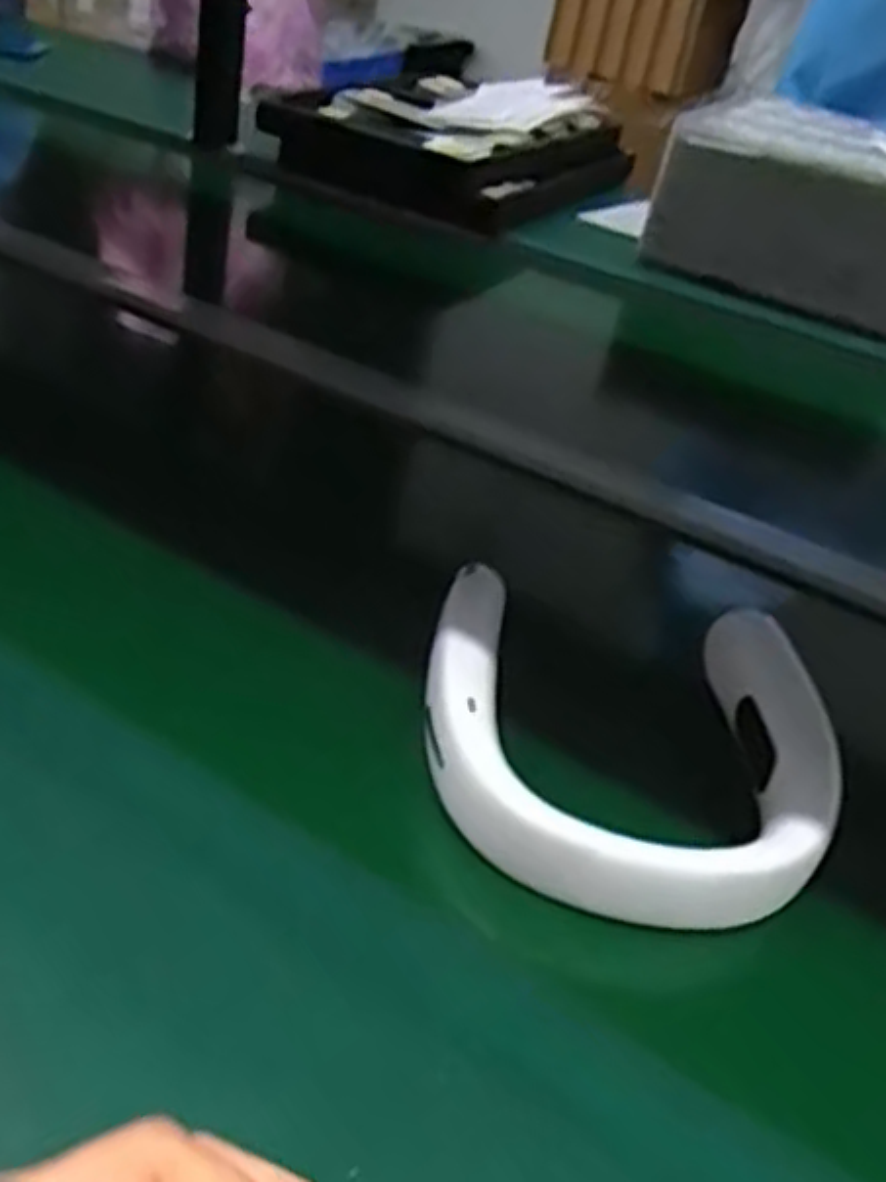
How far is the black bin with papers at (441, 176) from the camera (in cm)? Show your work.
Edge pixels: (256, 105), (624, 183)
Actual span ~ 48.4 cm
Apparent span = sqrt((624 - 256)**2 + (183 - 105)**2) = 376 px
Focal length ~ 1120 px
Distance from the camera = focal length * actual span / apparent span = 1120 * 48.4 / 376 = 144.2 cm
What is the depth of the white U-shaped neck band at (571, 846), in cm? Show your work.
Edge pixels: (425, 752), (841, 752)
Actual span ~ 20.1 cm
Apparent span = 841 - 425 = 416 px
Distance from the camera = focal length * actual span / apparent span = 1120 * 20.1 / 416 = 54.1 cm
